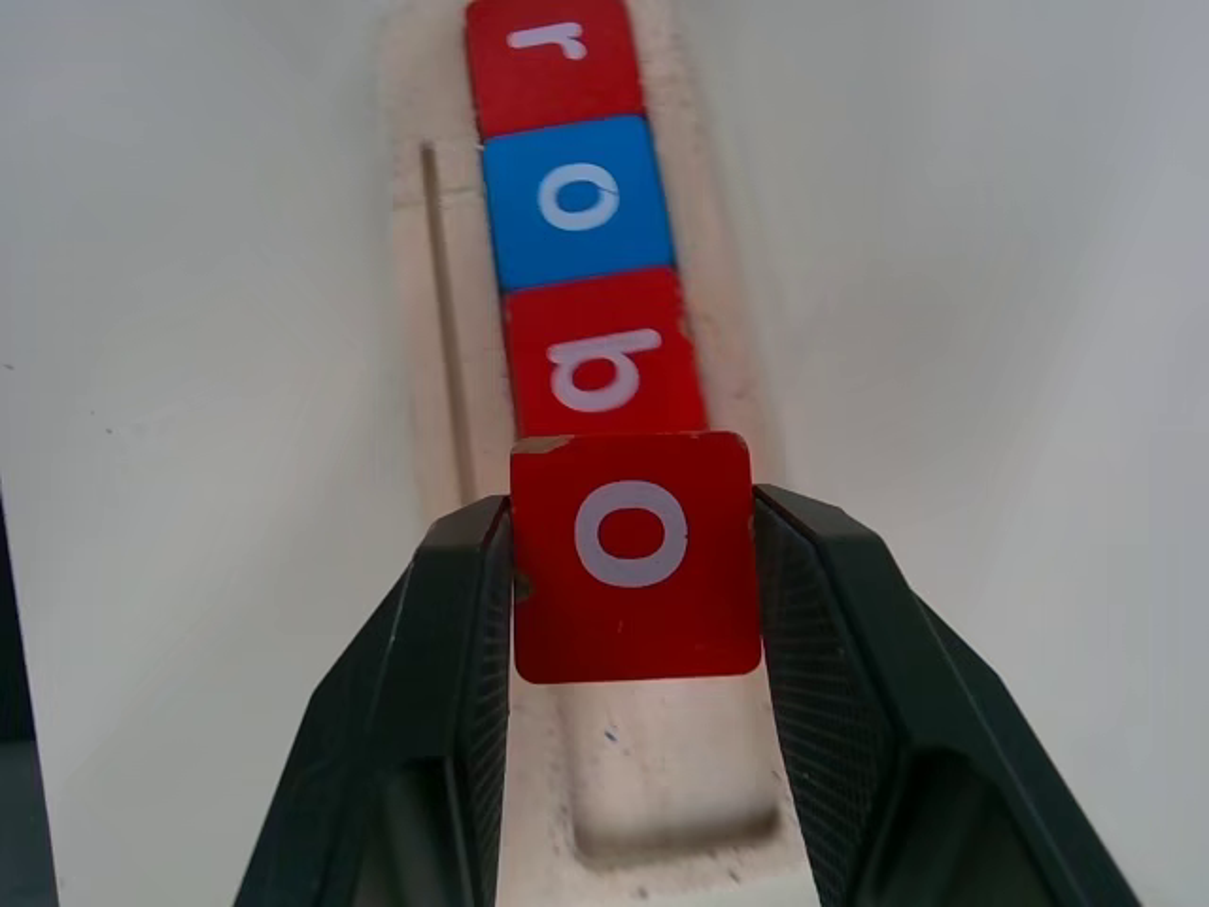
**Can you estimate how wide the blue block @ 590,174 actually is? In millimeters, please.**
roughly 30 mm

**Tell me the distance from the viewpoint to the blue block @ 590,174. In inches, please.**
roughly 5.2 in

